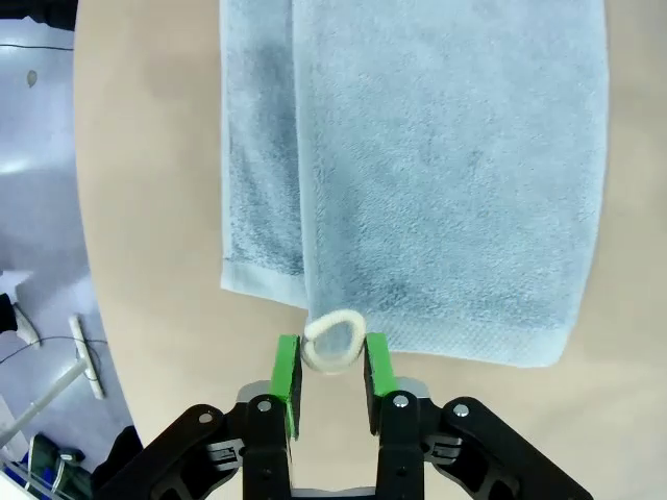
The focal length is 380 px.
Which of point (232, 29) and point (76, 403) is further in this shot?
point (76, 403)

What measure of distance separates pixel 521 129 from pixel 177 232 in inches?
7.39

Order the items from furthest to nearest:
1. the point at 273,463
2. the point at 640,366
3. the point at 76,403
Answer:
the point at 76,403
the point at 640,366
the point at 273,463

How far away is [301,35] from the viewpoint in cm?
15.5

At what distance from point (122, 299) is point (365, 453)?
19.8 centimetres

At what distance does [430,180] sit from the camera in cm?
16.9

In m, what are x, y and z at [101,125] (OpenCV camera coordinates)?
(-0.139, -0.080, 0.190)

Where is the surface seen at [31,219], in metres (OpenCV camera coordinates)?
(-1.389, -0.177, 1.352)

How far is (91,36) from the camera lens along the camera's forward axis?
0.560 feet

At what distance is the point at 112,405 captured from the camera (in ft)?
5.543

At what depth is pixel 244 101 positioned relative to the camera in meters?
0.171

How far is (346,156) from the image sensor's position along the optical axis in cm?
17.2

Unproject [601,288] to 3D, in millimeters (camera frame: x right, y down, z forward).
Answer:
(147, 17, 169)

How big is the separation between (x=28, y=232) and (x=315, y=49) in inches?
74.22

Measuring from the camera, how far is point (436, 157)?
0.165 m

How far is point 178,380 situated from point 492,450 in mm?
226

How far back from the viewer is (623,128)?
139mm

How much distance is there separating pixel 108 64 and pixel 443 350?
0.828 feet

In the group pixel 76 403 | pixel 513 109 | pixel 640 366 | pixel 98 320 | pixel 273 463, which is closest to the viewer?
pixel 273 463

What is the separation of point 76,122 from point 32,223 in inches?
66.52

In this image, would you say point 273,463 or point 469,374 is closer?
point 273,463

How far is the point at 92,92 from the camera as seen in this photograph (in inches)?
7.21

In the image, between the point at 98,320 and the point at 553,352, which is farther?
the point at 98,320
